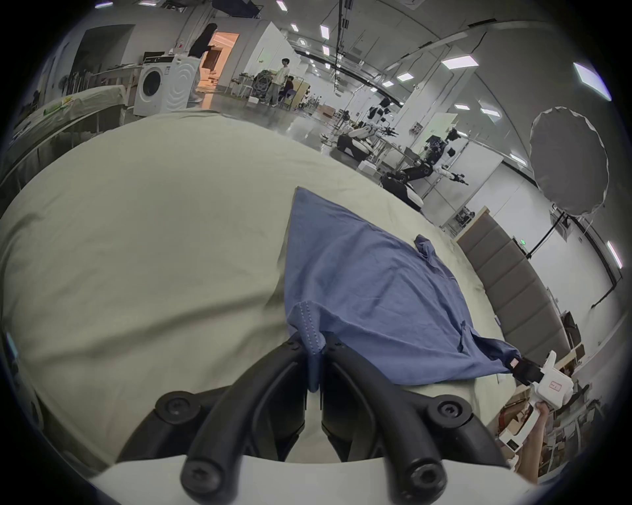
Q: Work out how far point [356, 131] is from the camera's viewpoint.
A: 337.4 cm
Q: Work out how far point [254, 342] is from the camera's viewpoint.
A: 18.2 cm
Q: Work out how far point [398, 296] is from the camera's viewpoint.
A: 33.0 cm
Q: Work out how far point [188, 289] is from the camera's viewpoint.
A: 18.1 cm
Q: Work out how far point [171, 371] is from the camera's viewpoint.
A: 11.8 cm
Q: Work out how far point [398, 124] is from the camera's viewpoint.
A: 461.6 cm
